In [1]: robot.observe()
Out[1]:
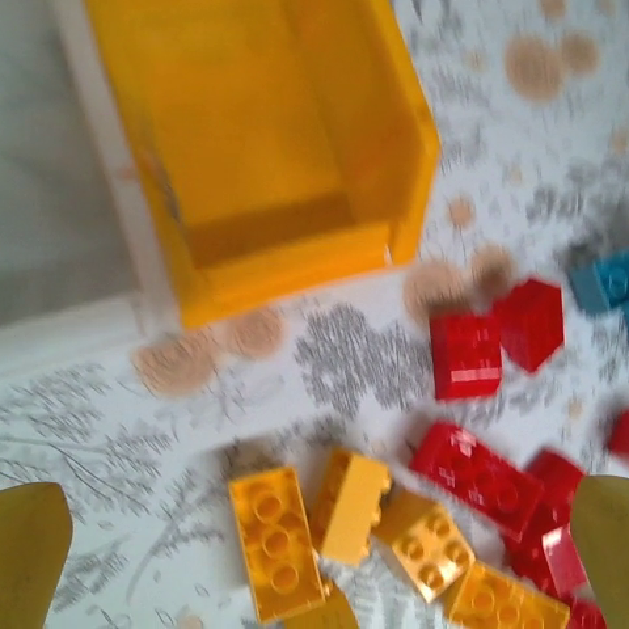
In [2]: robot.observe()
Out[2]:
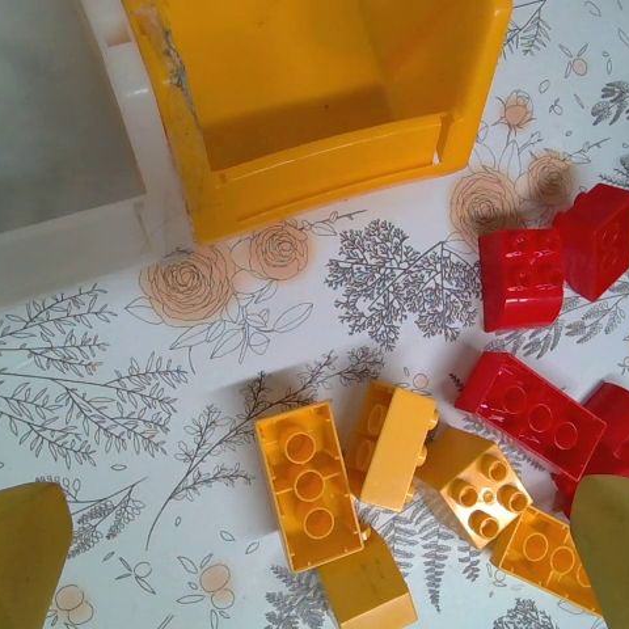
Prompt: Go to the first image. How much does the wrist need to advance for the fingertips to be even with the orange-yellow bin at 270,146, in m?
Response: About 0.220 meters.

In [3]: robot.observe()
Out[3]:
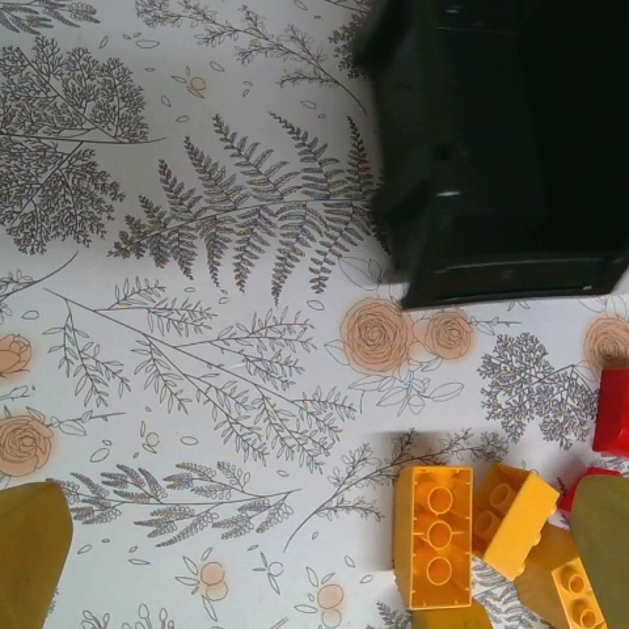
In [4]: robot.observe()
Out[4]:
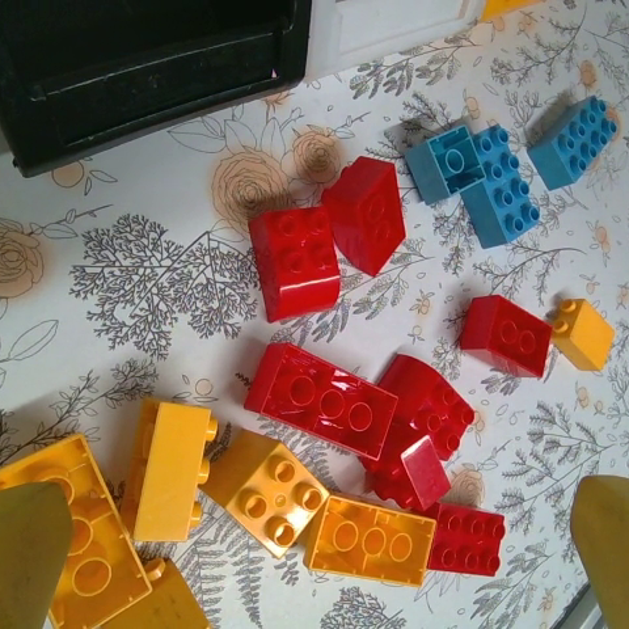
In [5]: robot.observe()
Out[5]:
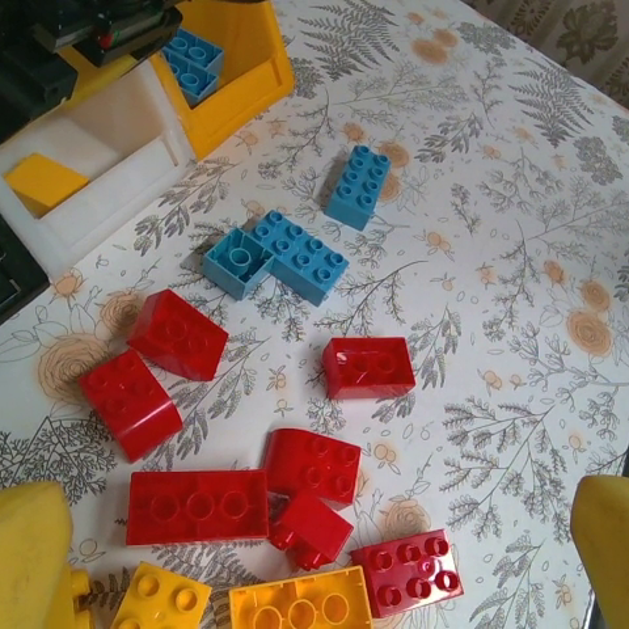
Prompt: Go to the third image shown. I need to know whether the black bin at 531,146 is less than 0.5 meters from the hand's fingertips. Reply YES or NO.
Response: YES.

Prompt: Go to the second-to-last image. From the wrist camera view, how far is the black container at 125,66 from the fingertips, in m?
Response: About 0.154 meters.

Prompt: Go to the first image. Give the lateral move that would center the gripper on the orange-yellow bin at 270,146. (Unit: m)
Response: Left by 0.025 meters.

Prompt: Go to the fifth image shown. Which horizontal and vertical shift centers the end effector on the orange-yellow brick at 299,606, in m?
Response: Left by 0.008 meters, then down by 0.149 meters.

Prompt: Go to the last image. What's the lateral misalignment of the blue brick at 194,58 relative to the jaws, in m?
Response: Left by 0.092 meters.

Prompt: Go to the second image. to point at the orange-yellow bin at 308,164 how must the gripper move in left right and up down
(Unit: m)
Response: Left by 0.004 meters, then up by 0.040 meters.

